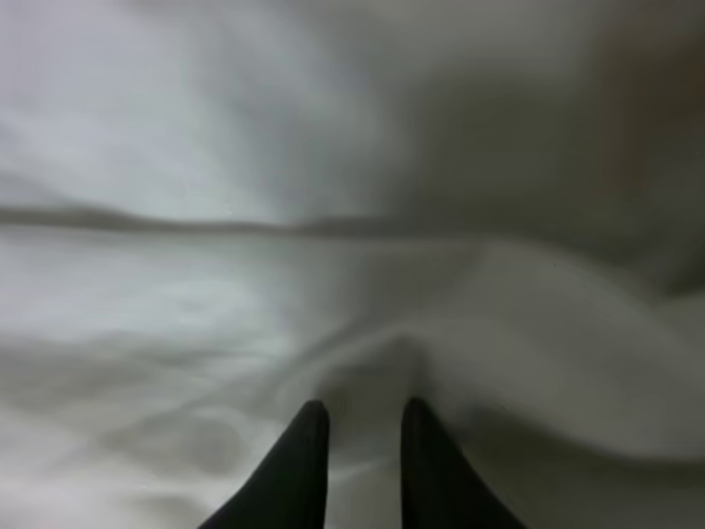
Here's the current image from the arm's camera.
**What depth would a depth sensor at the camera report for the spot at pixel [682, 351], in centimetres? Roughly is fine. Write numbers in words.**
Eleven centimetres

**How far does the camera sit from the spot at pixel [109, 240], in centimetres? Roughly is fine. Write numbers in words.**
Thirteen centimetres

**I'd like the distance from the camera to the spot at pixel [226, 134]. (in centimetres) Roughly is fine. Write numbers in words.**
Twelve centimetres

**From this vantage point, how far off is the spot at pixel [56, 130], in centimetres? Roughly is fine. Write numbers in words.**
Twelve centimetres

**Compute the depth of the spot at pixel [247, 268] in camera coordinates. (in centimetres) Roughly is fine. Write numbers in words.**
Twelve centimetres

